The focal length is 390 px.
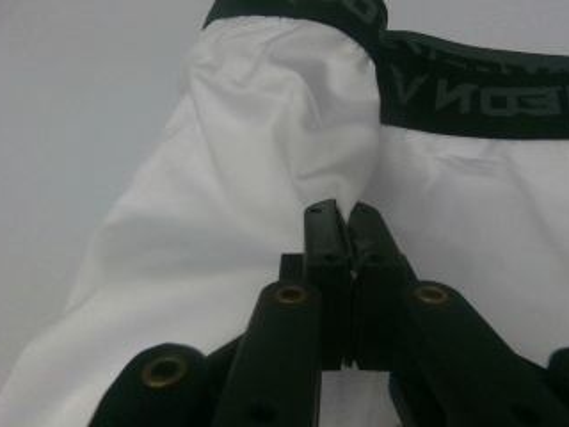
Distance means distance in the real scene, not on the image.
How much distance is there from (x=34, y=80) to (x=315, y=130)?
0.199 meters

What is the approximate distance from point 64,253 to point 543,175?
19.0cm

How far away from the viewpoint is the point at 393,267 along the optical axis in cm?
7.5

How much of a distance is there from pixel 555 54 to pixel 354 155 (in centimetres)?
11.7

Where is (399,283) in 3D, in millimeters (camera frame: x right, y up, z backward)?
(23, -14, -75)

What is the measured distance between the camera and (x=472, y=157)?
5.48 inches

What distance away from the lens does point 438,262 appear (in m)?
0.129

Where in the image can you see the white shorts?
[217, 258]

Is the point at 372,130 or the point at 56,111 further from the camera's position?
the point at 56,111

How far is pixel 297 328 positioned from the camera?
6.4 centimetres

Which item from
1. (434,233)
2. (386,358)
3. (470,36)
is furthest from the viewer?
(470,36)

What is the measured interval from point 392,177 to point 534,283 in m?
0.060

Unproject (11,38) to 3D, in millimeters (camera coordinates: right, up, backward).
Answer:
(-183, 118, -266)

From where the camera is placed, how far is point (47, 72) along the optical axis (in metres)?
0.239

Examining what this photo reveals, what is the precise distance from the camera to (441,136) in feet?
0.504

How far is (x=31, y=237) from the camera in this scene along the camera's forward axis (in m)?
0.181

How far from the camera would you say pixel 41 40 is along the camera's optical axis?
257 millimetres
